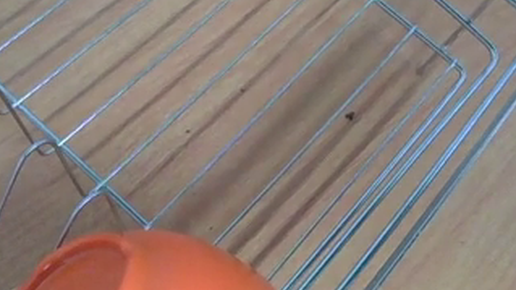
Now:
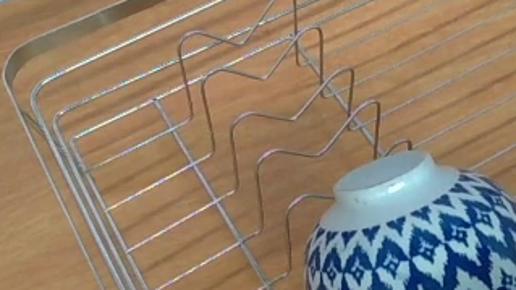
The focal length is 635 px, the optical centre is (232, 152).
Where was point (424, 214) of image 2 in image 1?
moved
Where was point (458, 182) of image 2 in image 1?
moved
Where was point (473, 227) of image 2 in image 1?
moved
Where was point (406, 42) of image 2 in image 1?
out of view
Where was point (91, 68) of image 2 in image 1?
out of view
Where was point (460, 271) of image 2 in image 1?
moved
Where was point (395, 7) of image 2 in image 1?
out of view
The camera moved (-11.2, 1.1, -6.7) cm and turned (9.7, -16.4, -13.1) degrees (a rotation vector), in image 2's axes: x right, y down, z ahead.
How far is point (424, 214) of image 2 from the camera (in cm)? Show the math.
In image 1: it moved, so can't triangulate
Estimated depth ~ 28.3 cm
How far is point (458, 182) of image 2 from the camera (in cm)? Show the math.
In image 1: it moved, so can't triangulate
Estimated depth ~ 29.5 cm
